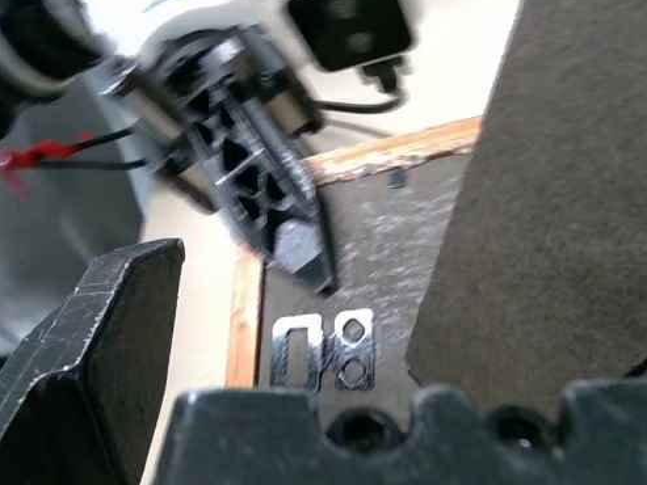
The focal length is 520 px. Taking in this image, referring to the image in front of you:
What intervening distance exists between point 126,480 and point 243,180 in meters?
0.10

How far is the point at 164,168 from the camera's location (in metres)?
0.17

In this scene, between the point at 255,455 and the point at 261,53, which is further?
the point at 261,53

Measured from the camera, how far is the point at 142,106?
170mm

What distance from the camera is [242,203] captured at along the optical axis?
158mm

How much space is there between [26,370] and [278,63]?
132mm

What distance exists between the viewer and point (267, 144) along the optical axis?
0.16 metres

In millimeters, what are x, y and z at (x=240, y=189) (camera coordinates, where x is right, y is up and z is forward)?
(-25, 16, 158)

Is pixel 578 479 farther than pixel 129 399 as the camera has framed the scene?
No

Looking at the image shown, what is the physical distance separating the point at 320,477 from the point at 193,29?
164 millimetres

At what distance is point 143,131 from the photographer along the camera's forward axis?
17.4 centimetres

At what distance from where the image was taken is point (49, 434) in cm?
5.9

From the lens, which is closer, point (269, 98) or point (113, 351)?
point (113, 351)

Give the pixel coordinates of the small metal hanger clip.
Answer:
[322, 351]

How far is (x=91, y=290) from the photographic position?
7.2 centimetres

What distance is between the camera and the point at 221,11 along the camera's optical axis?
0.550ft

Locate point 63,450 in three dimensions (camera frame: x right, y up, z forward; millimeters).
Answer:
(-32, -25, 61)
